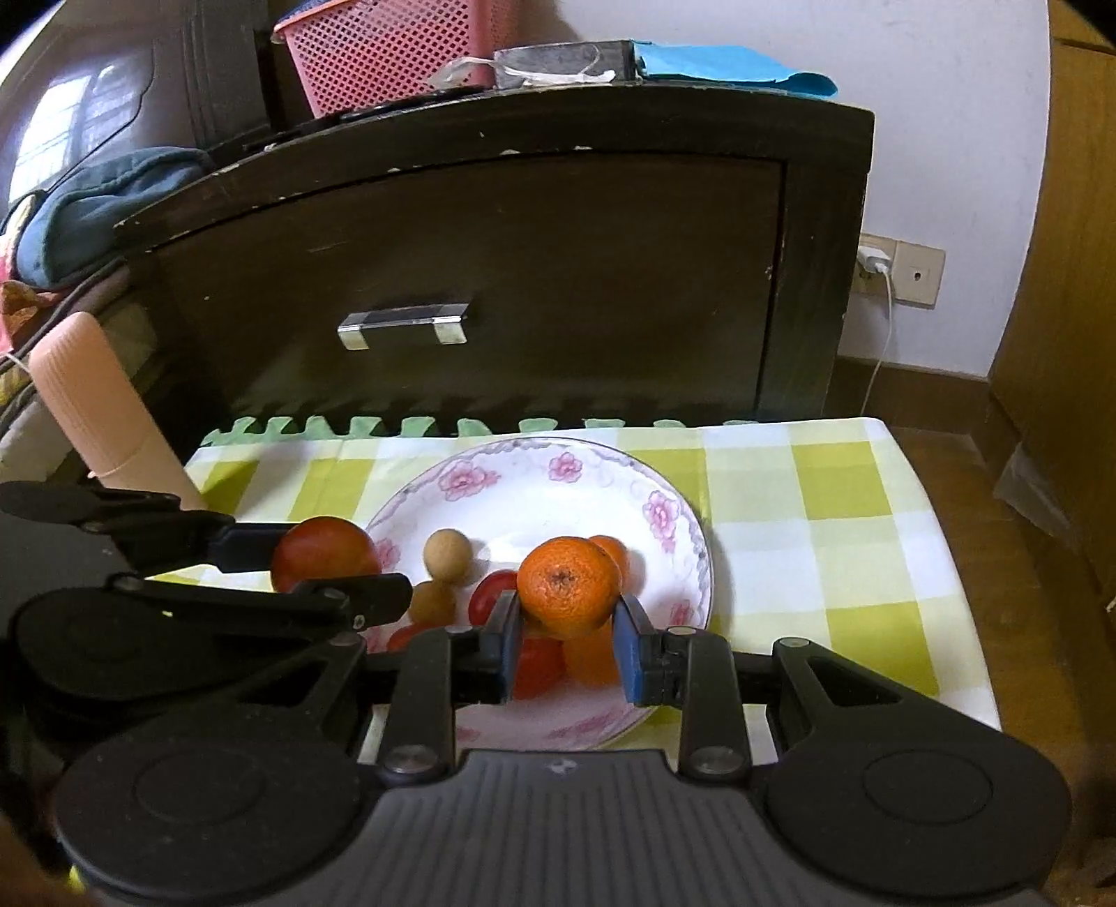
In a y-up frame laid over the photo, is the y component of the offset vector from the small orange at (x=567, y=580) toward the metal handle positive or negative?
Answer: positive
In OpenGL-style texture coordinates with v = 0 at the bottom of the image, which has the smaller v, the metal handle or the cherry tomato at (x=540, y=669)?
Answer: the cherry tomato
